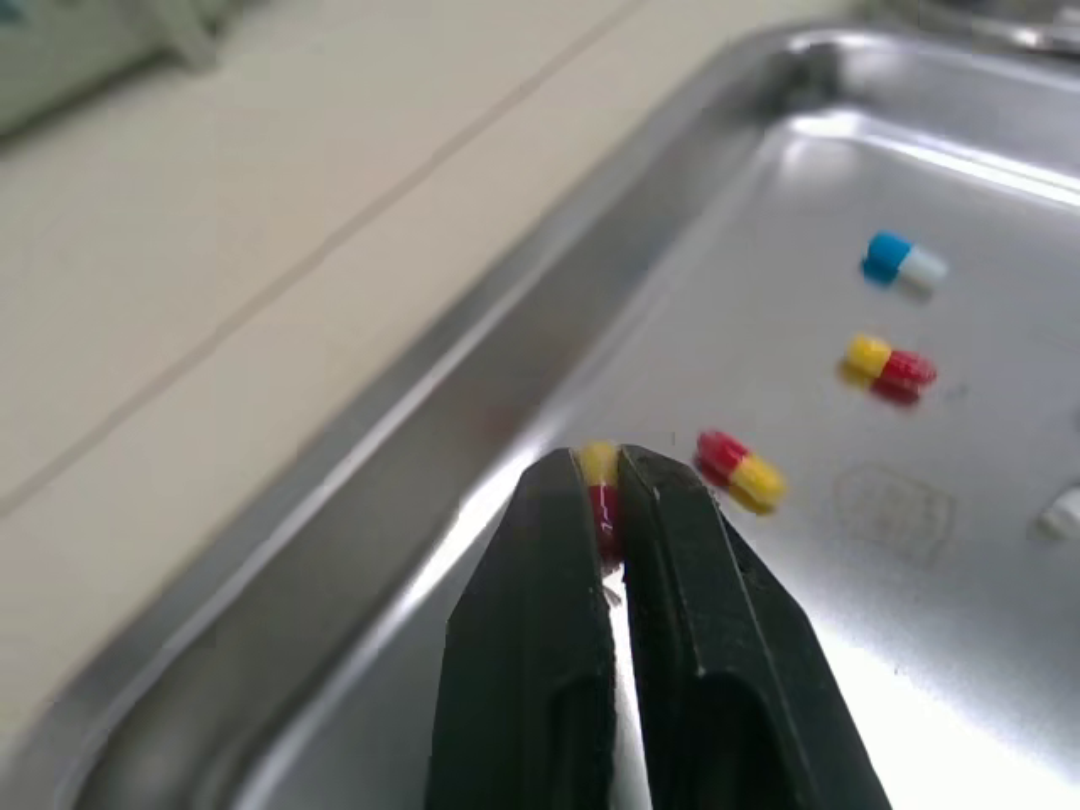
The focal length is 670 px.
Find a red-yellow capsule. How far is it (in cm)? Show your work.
Location: (739, 468)
Edges: (699, 438), (780, 497)
Span in pixels = sqrt((780 - 699)**2 + (497 - 438)**2) = 100 px
Real span ~ 2.0 cm
Depth = focal length * real span / span in pixels = 670 * 2.0 / 100 = 13.4 cm
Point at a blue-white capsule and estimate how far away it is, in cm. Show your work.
Location: (890, 260)
Edges: (868, 249), (937, 284)
Span in pixels = sqrt((937 - 868)**2 + (284 - 249)**2) = 77 px
Real span ~ 2.0 cm
Depth = focal length * real span / span in pixels = 670 * 2.0 / 77 = 17.4 cm
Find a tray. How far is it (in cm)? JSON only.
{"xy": [687, 296], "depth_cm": 17.5}
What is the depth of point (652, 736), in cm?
6.9
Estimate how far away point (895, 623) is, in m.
0.12
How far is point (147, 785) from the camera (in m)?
0.10
